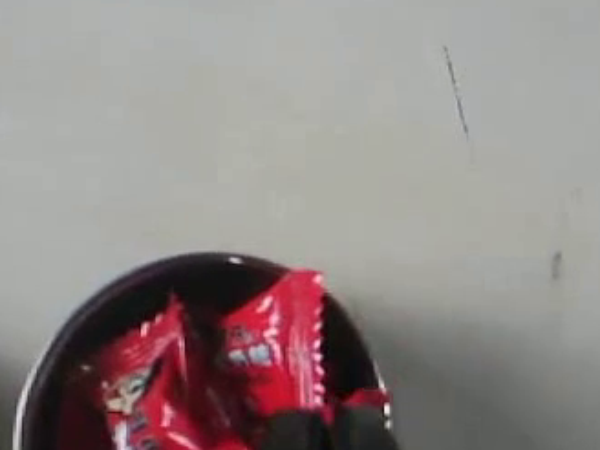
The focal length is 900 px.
Prompt: Estimate depth: the spot at pixel (x=575, y=0). No need to be exact. Spell it out.
Response: Twenty-seven centimetres.

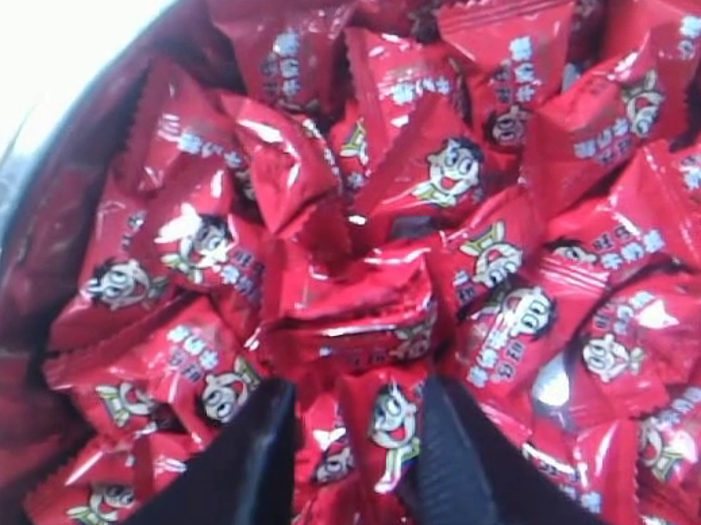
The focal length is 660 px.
Prompt: Estimate depth: the spot at pixel (x=349, y=232). No need to be exact. Spell it out.
Response: Fifteen centimetres.

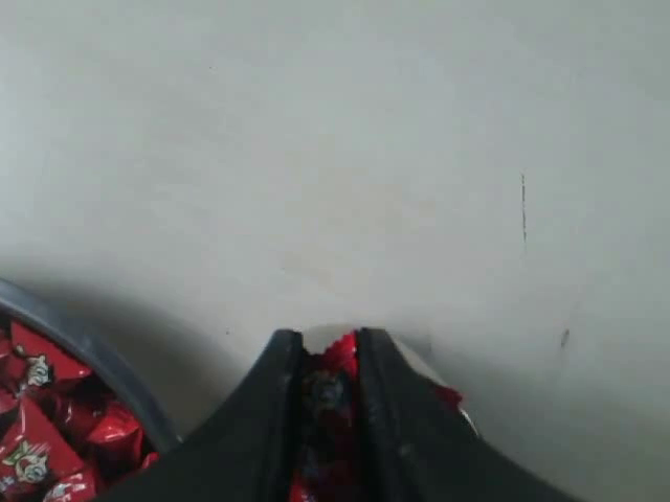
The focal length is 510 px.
Prompt: Estimate depth: the spot at pixel (x=447, y=464). No need to be exact. Spell it out.
Response: Seven centimetres.

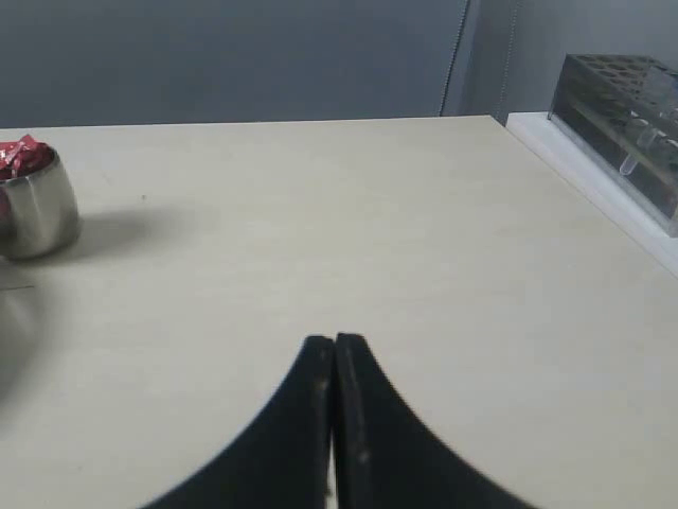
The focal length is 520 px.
Prompt: Estimate depth: the spot at pixel (x=127, y=304). No need to be exact. Spell it out.
Response: Thirty-nine centimetres.

